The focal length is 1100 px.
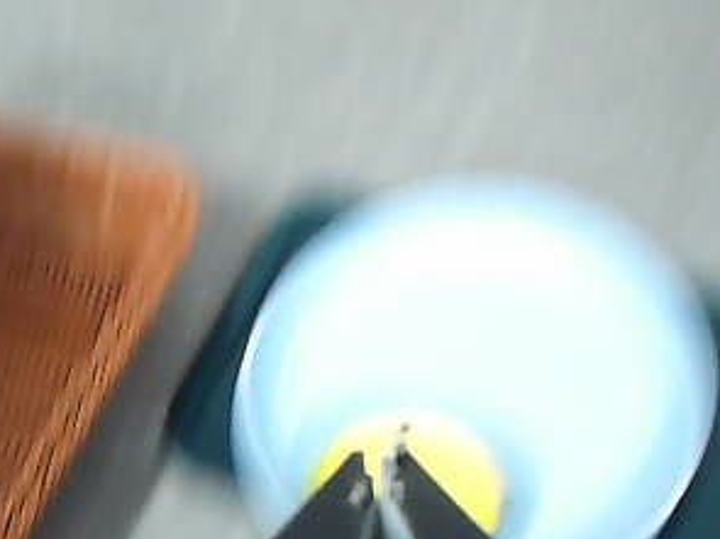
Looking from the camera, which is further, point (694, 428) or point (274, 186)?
point (274, 186)

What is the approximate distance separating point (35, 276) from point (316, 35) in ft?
0.690

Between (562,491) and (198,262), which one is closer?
(562,491)

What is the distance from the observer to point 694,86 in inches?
22.47

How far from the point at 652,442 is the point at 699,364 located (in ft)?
0.121

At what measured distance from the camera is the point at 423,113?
58.1cm

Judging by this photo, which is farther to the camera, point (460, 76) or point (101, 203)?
point (460, 76)

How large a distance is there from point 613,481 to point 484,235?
0.453ft

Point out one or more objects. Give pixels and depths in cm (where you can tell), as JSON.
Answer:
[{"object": "lemon", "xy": [438, 471]}, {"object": "plate", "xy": [506, 320], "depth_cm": 49.3}]

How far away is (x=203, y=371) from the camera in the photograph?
0.500 meters

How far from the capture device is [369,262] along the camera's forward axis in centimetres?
50.6

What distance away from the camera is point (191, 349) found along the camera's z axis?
1.678 feet

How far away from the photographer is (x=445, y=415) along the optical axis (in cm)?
47.1

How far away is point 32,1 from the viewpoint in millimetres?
665

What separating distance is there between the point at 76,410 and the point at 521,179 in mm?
246

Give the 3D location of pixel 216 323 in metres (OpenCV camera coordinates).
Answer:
(-0.067, 0.025, 0.514)

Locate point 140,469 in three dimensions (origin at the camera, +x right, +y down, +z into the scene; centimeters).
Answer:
(-9.6, 8.7, 48.1)

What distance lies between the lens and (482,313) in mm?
496
